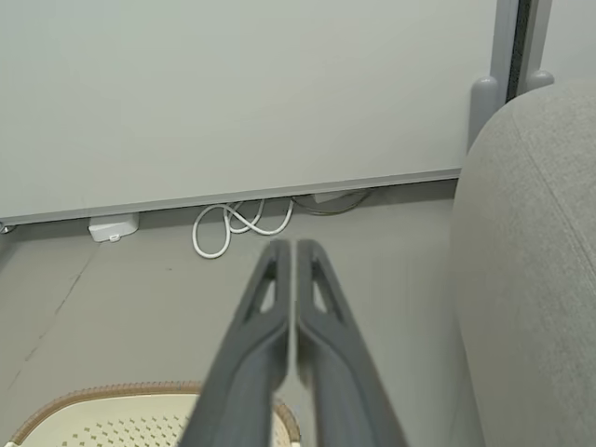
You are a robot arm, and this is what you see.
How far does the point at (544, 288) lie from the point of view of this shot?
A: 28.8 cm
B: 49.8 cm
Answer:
A
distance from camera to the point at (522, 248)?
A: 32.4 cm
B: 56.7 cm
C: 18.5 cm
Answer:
A
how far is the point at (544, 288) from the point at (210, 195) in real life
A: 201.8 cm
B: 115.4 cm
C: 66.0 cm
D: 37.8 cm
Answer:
C
